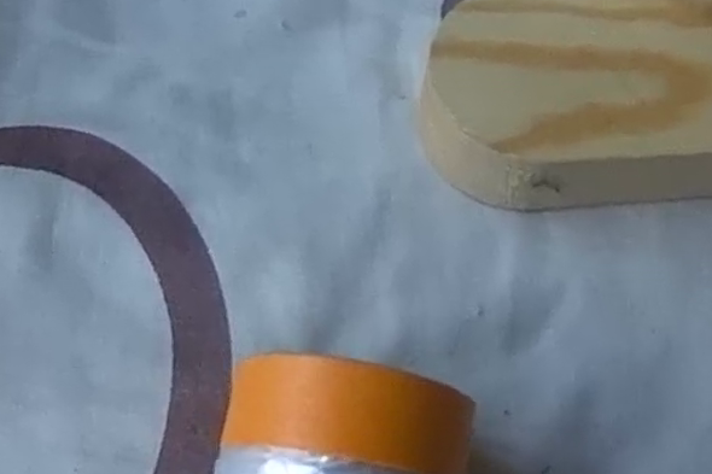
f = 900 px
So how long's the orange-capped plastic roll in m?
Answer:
0.038 m
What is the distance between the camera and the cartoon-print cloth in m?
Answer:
0.197 m
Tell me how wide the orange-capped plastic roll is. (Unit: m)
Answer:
0.014 m
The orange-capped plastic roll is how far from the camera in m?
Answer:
0.133 m
